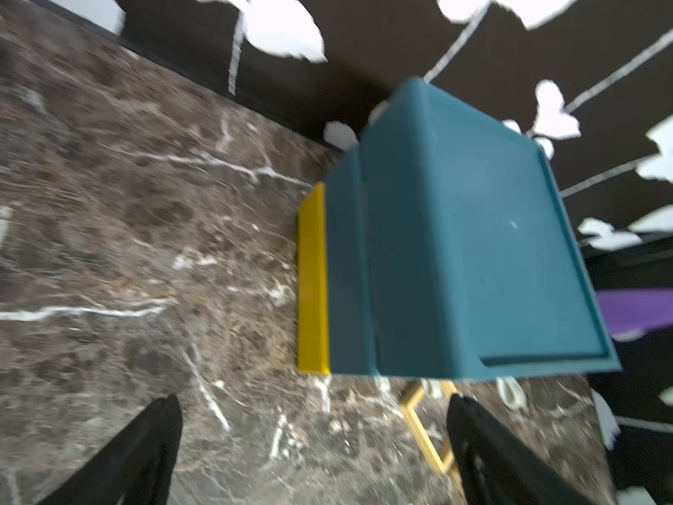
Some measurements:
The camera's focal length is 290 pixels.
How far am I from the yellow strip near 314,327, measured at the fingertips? My estimate: 0.210 m.
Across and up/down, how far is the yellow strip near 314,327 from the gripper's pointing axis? Move the gripper 0.005 m left and 0.119 m down.
